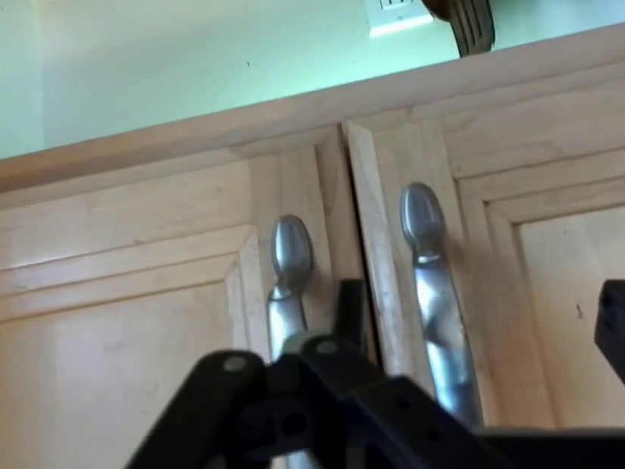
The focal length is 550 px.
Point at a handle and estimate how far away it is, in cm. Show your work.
Pixel: (423, 220)
Edge pixels: (419, 310), (458, 302)
Apparent span = √((458 - 419)² + (310 - 302)²) = 40 px
True span ≈ 1.3 cm
Depth = focal length × true span / apparent span = 550 × 1.3 / 40 = 17.9 cm
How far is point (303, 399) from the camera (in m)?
0.115
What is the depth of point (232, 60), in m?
0.606
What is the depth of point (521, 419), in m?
0.194
